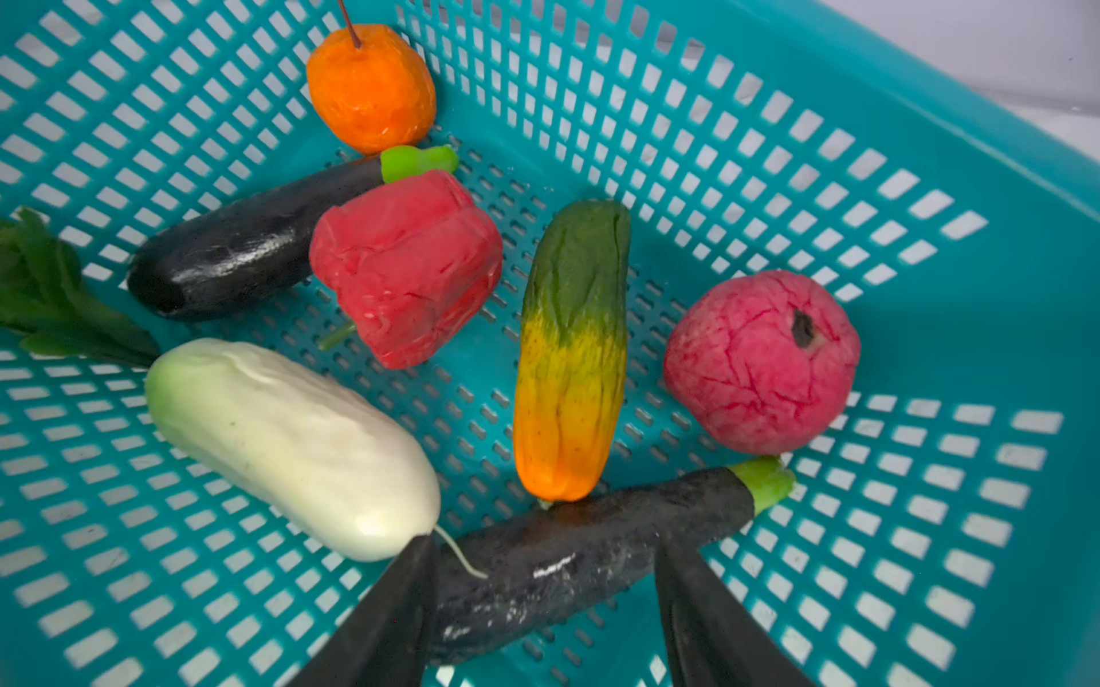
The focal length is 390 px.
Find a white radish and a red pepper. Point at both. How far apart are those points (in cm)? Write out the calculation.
White radish: pixel (291, 445), depth ≈ 14.3 cm
Red pepper: pixel (404, 268), depth ≈ 14.5 cm
Difference across the image ≈ 7.5 cm
Depth difference = 14.5 − 14.3 = 0.2 cm
Straight-line distance = √(difference across the image² + depth difference²) = √(7.5² + 0.2²) = 7.5 cm
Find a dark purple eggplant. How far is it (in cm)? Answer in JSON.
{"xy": [594, 553], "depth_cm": 14.8}
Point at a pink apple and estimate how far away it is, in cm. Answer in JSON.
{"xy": [762, 362], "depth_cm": 13.2}
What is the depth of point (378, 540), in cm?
14.1
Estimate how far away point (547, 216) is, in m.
0.211
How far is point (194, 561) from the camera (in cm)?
13.0
